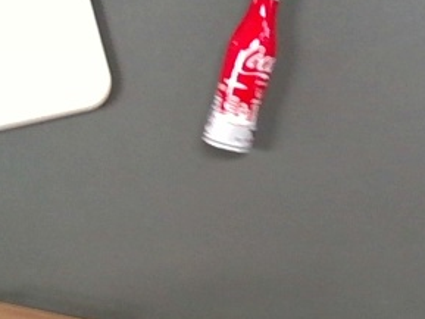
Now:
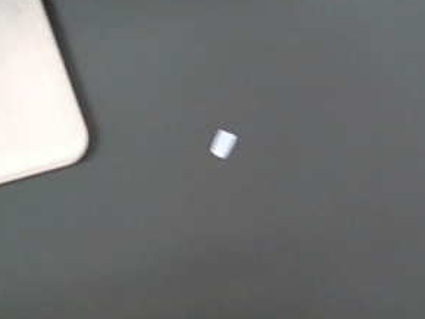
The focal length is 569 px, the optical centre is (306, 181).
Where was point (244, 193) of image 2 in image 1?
[263, 149]
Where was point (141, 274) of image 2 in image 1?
[154, 224]
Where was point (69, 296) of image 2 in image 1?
[81, 242]
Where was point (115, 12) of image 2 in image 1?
out of view
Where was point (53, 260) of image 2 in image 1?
[68, 205]
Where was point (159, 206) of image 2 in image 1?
[177, 157]
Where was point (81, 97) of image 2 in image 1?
[107, 42]
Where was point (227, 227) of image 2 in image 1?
[243, 182]
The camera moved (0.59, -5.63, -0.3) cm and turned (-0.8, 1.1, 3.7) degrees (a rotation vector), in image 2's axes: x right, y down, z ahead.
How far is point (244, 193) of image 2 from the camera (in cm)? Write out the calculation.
Same point in image 1: (263, 149)
Lens distortion: small
Without the rotation = (263, 149) rotated by (0.8, -1.1, -3.7) degrees = (250, 144)
Parallax in y = 144 − 193 = -49 px
Pixels from centre = 144 − 181 = -37 px
Depth = (focal length × move down − pixels from centre × move ahead) ÷ parallax = (569 × (-5.63) − (-37) × (-0.3)) ÷ (-49) = (-3203.47 − 11.1) ÷ (-49) = -3214.57 ÷ (-49) = 65.6 cm
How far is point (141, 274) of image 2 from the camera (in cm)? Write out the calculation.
Same point in image 1: (154, 224)
Lens distortion: small
Without the rotation = (154, 224) rotated by (0.8, -1.1, -3.7) degrees = (145, 226)
Parallax in y = 226 − 274 = -48 px
Pixels from centre = 226 − 181 = 45 px
Depth = (focal length × move down − pixels from centre × move ahead) ÷ parallax = (569 × (-5.63) − 45 × (-0.3)) ÷ (-48) = (-3203.47 − (-13.5)) ÷ (-48) = -3189.97 ÷ (-48) = 66.5 cm
